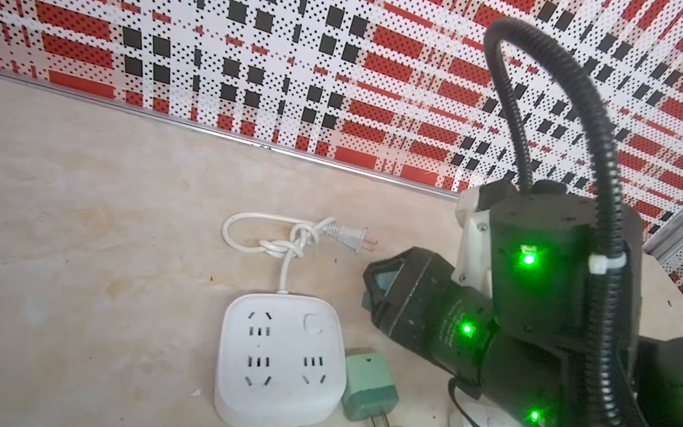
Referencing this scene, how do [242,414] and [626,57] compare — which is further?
[626,57]

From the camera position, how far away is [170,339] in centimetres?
32.6

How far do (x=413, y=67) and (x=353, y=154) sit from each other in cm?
15.8

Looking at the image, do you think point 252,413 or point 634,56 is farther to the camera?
point 634,56

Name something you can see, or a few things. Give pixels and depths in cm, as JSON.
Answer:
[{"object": "white square socket block", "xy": [278, 358], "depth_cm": 30.4}]

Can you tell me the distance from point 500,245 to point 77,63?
0.559 metres

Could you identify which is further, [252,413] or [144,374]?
[144,374]

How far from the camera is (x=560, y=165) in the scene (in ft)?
2.115

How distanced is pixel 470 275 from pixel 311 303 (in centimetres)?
14.8

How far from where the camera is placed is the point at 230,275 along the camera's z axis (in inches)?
15.13

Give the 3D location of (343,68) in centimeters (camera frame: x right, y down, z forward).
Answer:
(0.7, -18.4, 53.8)

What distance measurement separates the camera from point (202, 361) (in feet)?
1.045

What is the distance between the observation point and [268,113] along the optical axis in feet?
1.906

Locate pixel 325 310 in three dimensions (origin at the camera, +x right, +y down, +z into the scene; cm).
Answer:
(-1.2, 8.3, 34.8)

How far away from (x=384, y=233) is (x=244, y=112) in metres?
0.262

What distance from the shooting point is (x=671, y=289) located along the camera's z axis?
626 millimetres

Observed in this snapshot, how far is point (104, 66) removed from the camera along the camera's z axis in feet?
1.739

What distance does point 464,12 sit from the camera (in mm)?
487
